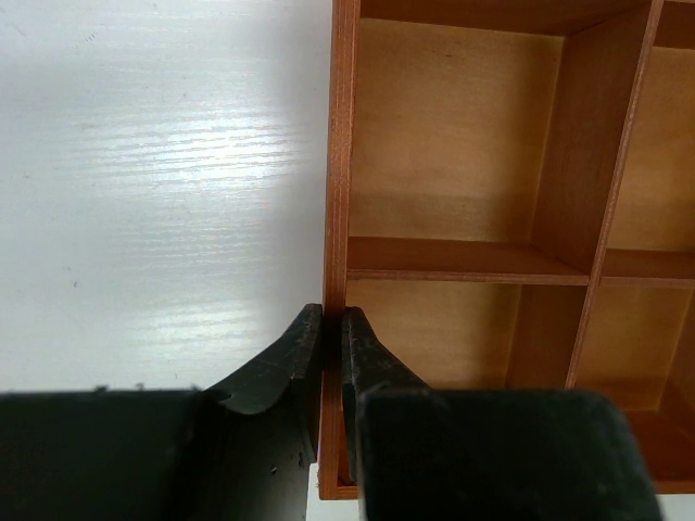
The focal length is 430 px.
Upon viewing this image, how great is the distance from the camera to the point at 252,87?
156 millimetres

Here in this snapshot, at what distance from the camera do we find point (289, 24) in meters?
0.151

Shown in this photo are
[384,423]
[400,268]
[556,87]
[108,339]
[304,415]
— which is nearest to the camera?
[384,423]

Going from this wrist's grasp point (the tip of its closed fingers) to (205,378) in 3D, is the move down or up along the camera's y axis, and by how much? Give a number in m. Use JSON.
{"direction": "down", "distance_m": 0.034}

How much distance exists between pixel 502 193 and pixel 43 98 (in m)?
0.177

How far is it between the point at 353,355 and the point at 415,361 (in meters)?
0.105

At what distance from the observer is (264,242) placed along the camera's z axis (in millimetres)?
175

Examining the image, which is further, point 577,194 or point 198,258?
point 198,258

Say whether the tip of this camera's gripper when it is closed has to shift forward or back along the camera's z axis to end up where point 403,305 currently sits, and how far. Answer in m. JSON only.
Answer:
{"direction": "forward", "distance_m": 0.036}

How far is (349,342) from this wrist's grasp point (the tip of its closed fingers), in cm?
4.4

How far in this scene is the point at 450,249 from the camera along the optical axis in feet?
0.537

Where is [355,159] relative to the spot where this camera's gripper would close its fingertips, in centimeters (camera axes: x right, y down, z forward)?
(0.8, -5.8, 1.5)

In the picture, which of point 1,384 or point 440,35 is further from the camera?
point 1,384

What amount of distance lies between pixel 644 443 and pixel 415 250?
143 mm

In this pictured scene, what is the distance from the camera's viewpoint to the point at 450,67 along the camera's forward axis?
15.7cm

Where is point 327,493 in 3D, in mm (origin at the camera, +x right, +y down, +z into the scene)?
(-8, 80, 150)

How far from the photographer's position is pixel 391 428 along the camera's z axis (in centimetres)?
3.2

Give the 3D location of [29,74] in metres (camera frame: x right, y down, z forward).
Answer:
(-0.114, -0.068, 0.149)

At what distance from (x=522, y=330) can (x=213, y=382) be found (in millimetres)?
140

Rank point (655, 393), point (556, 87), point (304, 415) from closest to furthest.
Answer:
point (304, 415), point (556, 87), point (655, 393)

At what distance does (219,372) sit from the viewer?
0.629 feet

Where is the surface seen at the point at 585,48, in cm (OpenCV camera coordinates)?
(8.1, -7.6, 14.5)

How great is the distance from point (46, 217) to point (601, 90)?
20.7 centimetres

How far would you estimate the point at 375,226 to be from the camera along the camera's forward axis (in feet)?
0.569

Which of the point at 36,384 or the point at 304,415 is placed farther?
the point at 36,384

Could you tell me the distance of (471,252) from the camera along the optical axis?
16.2 centimetres

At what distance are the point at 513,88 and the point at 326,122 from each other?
0.239 ft
